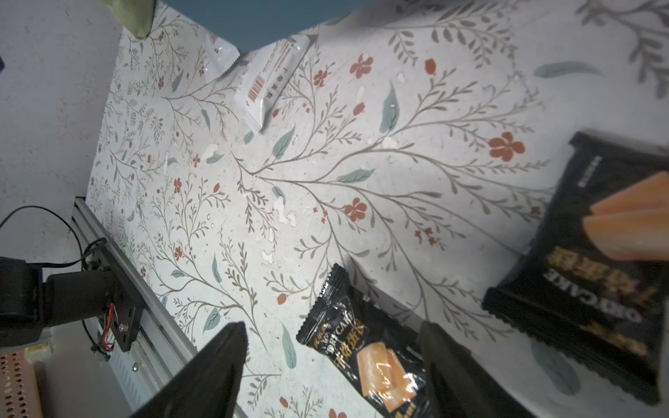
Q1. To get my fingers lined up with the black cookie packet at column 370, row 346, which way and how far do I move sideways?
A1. right 0.8 inches

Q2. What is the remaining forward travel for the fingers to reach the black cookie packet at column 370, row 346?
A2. 0.8 inches

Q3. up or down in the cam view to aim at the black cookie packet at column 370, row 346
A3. down

